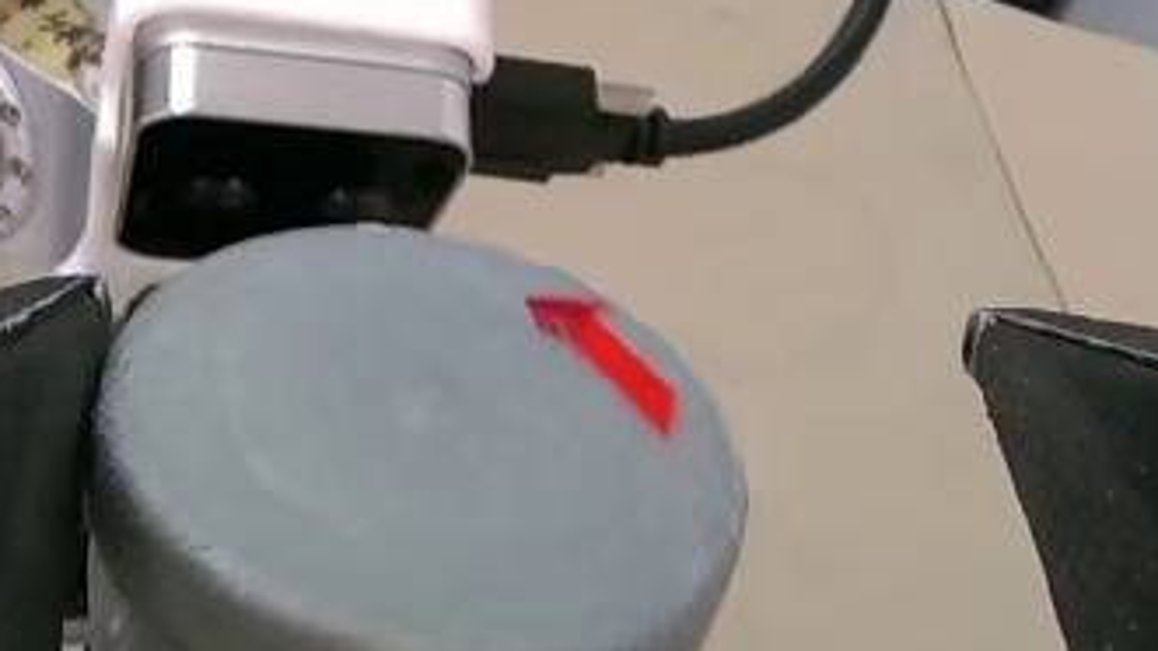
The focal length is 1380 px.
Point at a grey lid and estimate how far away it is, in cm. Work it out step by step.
Location: (393, 523)
Edges: (102, 391), (720, 597)
Span in pixels = sqrt((720 - 102)^2 + (597 - 391)^2) = 651 px
True span ≈ 4.2 cm
Distance from the camera = focal length * true span / span in pixels = 1380 * 4.2 / 651 = 8.9 cm
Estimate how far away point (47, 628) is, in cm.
8.0
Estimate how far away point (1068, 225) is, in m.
0.54
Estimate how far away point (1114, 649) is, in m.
0.08
